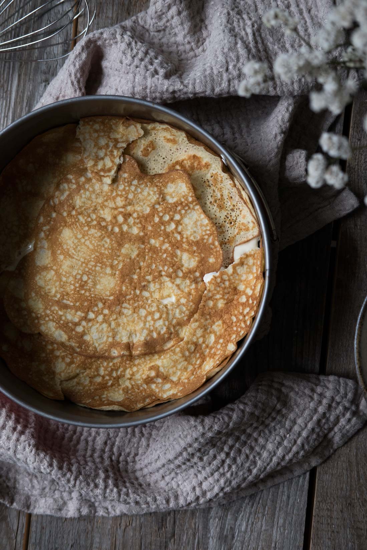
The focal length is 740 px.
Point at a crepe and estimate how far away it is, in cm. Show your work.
Position in the image: (117, 263)
Opposite edges: (27, 331), (197, 204)
Apparent span = sqrt((197 - 27)^2 + (331 - 204)^2) = 212 px
True span: about 16.5 cm
Depth = focal length * true span / apparent span = 740 * 16.5 / 212 = 57.6 cm
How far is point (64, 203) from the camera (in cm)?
57.5
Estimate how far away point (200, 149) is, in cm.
56.2
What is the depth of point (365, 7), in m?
0.401
